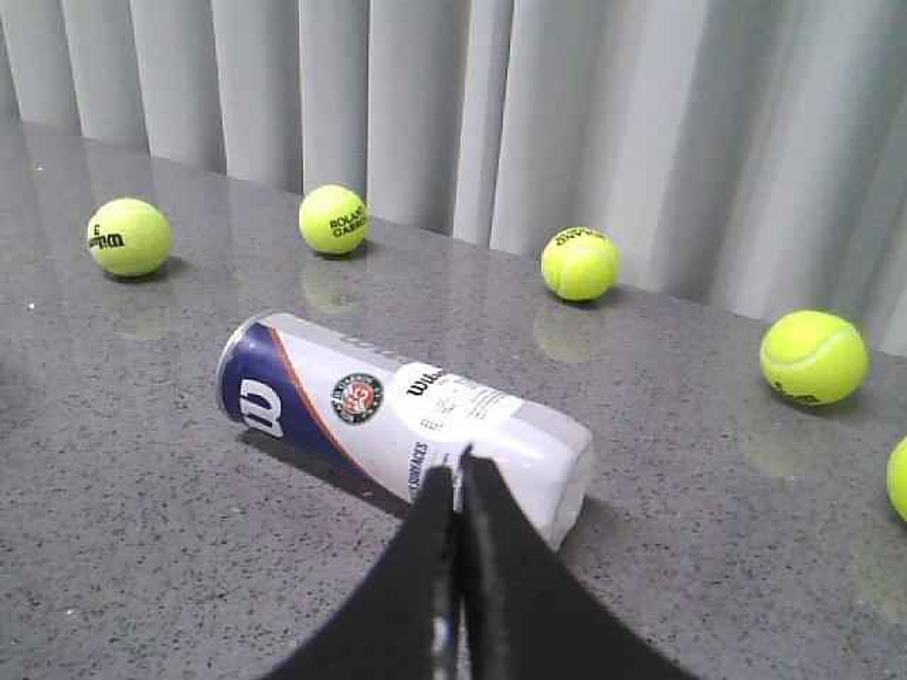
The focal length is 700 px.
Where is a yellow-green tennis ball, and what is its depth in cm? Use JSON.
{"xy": [814, 357], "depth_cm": 48.1}
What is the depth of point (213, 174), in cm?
89.6
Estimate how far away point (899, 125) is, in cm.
54.9
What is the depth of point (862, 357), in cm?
49.0
